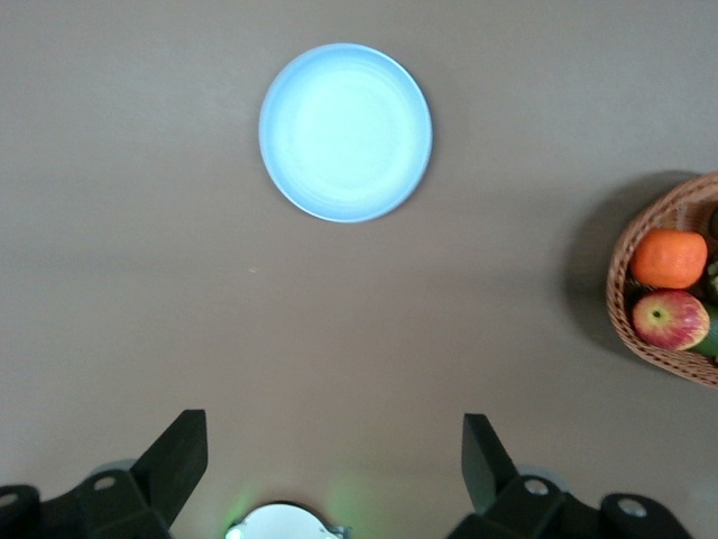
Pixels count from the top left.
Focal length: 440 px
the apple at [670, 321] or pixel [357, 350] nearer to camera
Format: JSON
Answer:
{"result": "apple at [670, 321]"}
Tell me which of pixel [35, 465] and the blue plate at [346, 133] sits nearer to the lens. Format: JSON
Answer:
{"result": "blue plate at [346, 133]"}
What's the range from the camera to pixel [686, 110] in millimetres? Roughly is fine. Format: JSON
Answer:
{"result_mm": 501}
